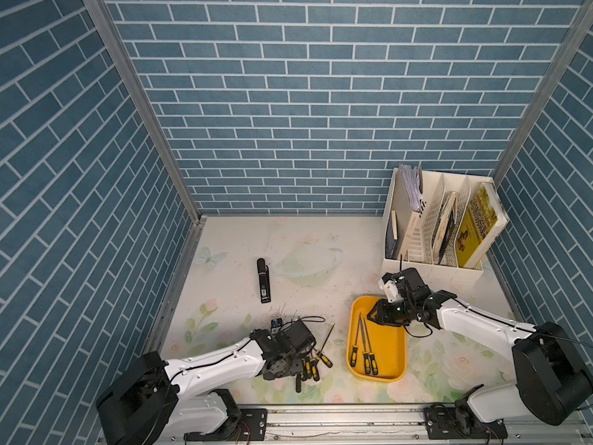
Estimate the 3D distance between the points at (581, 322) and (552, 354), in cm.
40.1
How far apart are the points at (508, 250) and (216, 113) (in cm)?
111.3
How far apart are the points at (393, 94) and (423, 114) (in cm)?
12.4
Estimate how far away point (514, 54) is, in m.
0.809
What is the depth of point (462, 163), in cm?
107.8
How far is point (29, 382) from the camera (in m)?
0.557
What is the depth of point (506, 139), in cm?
101.5
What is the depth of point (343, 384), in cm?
82.2
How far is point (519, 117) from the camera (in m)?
0.950
